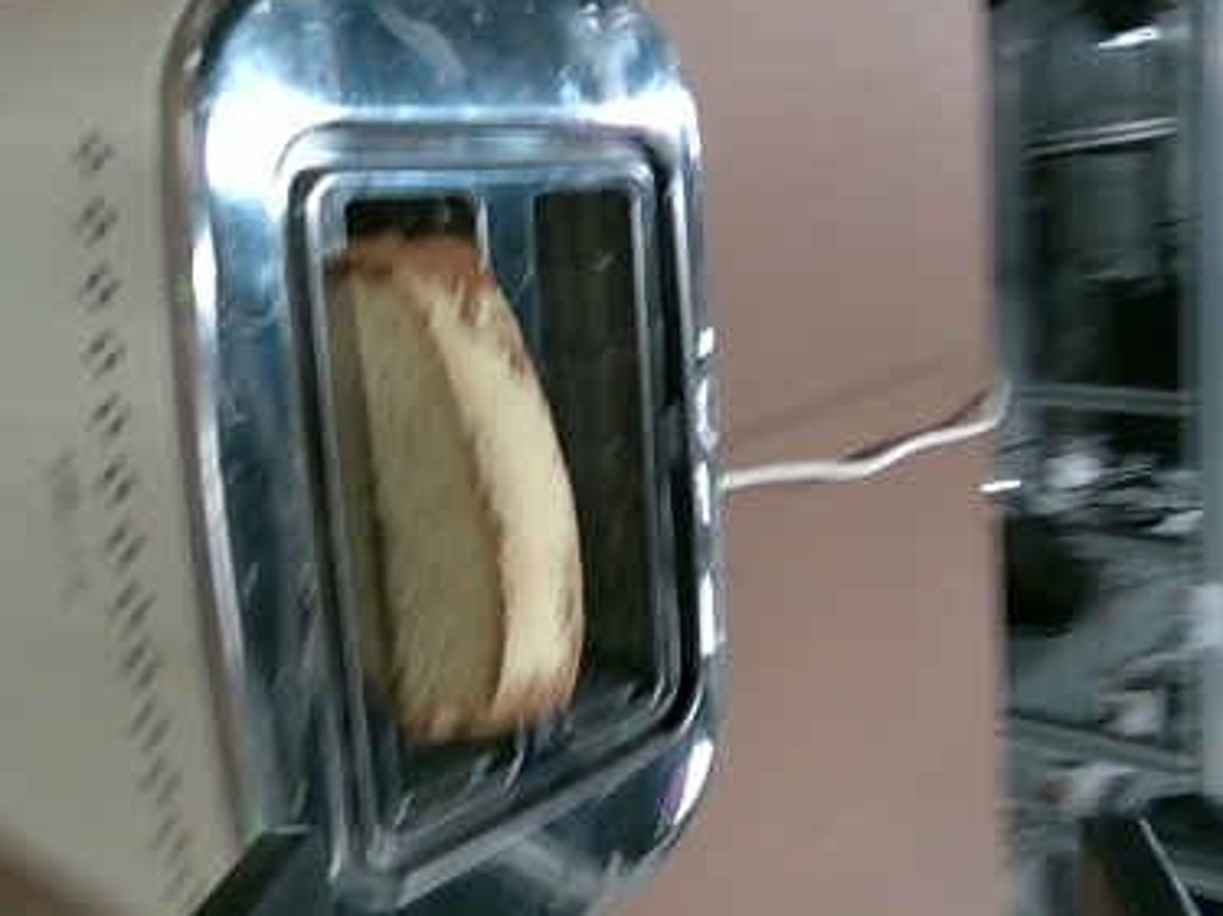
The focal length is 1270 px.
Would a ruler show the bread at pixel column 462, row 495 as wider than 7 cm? no
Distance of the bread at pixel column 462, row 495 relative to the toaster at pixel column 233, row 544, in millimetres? 44 mm
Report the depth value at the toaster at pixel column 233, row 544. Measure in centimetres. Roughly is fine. 25 cm
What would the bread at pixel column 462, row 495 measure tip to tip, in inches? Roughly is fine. 4 in
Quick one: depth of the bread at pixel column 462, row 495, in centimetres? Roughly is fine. 26 cm
